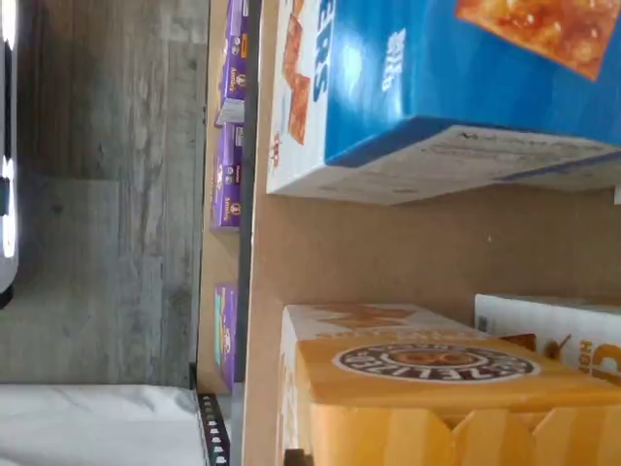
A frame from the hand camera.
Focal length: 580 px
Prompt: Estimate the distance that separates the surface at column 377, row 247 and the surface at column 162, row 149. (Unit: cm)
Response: Straight-line distance, the surface at column 377, row 247 to the surface at column 162, row 149: 74.5 cm.

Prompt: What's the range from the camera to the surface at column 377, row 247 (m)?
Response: From where the picture was taken, the surface at column 377, row 247 is about 0.341 m away.

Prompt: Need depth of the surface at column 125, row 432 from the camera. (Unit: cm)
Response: The surface at column 125, row 432 has a depth from the camera of 92.1 cm.

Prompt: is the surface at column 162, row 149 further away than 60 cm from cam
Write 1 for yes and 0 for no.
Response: 1

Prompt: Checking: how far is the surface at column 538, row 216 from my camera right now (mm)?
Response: In this image, the depth of the surface at column 538, row 216 is roughly 364 mm.

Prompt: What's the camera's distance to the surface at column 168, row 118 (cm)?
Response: Seen from the camera, the surface at column 168, row 118 lies at a depth of 100.5 cm.

